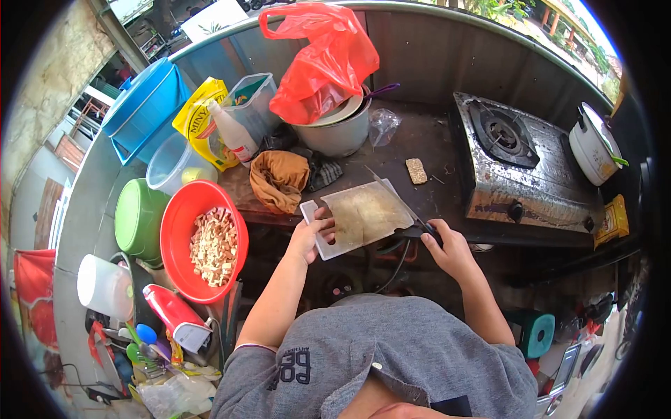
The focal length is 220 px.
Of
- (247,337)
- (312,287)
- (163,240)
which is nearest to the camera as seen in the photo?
(247,337)

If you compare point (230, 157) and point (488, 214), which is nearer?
point (488, 214)

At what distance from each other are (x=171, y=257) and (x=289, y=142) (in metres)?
0.52

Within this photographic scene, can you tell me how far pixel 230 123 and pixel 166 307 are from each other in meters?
0.51

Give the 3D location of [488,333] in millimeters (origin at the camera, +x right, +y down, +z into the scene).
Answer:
(288, 214, 258)

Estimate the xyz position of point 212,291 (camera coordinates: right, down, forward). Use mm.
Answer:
(-333, 227, 535)

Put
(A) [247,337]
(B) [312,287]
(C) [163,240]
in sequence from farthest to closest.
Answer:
(B) [312,287] → (C) [163,240] → (A) [247,337]

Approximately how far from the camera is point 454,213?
47.9 centimetres

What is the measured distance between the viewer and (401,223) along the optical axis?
0.49 metres

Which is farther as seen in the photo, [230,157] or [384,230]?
[230,157]

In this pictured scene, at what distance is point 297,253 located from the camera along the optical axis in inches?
16.00

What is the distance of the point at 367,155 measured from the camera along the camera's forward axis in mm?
590

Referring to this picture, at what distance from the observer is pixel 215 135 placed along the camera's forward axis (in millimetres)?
587

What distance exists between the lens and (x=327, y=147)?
1.816ft

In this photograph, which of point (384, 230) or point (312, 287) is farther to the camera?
point (312, 287)

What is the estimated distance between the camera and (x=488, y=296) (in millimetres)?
276

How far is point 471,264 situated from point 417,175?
293mm

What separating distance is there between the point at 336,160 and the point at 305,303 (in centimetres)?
94.9

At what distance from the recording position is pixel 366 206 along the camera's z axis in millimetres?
497

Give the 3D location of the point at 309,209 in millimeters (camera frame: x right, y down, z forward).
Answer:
(-39, -9, 484)

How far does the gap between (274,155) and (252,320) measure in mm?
394

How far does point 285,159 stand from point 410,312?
44.0 centimetres

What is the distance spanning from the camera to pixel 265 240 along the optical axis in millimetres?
1173
